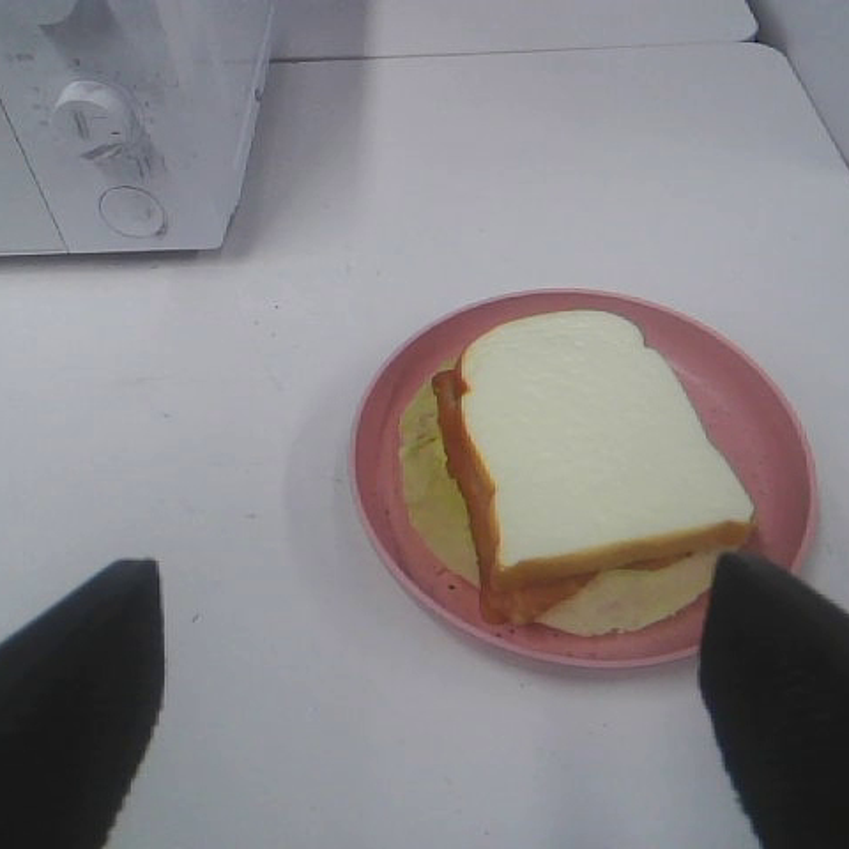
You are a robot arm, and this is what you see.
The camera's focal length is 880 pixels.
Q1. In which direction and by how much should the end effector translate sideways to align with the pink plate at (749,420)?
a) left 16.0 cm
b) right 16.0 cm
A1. b) right 16.0 cm

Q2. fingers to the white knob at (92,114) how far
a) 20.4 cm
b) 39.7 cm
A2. b) 39.7 cm

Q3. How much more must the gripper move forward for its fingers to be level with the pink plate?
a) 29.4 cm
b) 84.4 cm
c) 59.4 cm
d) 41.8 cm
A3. a) 29.4 cm

